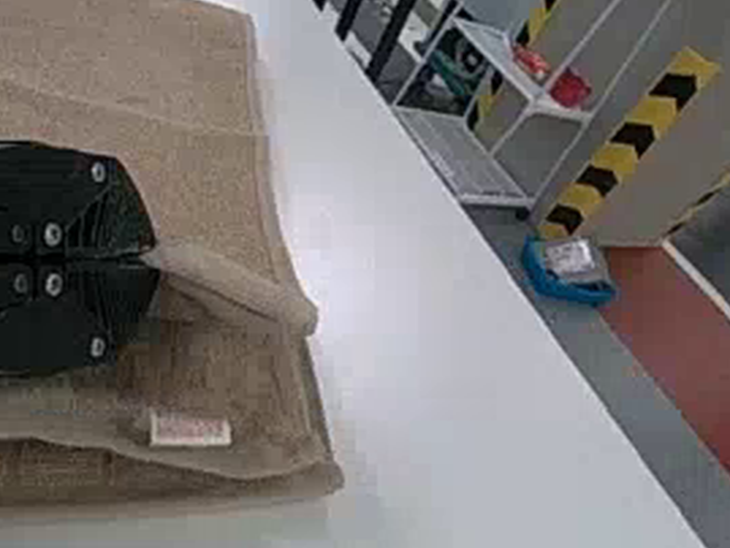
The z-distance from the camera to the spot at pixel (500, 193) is 223.5 cm.
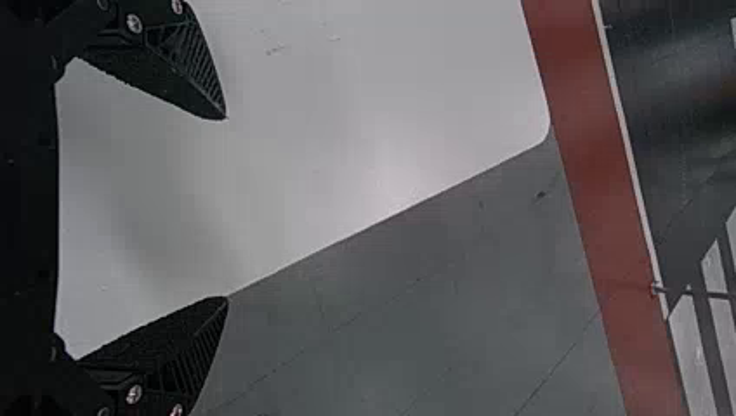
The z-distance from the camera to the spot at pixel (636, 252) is 253.3 cm.
